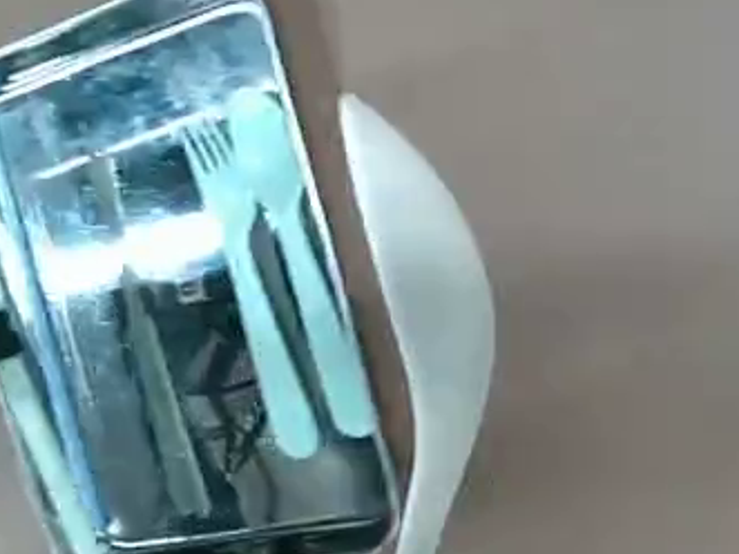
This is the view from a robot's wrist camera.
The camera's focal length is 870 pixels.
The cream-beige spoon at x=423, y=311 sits 14.4 cm from the camera.
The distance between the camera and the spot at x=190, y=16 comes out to 39.2 cm.
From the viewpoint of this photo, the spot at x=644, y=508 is 34.4 cm away.
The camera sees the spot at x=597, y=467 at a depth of 34.9 cm.
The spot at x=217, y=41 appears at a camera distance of 38.9 cm.
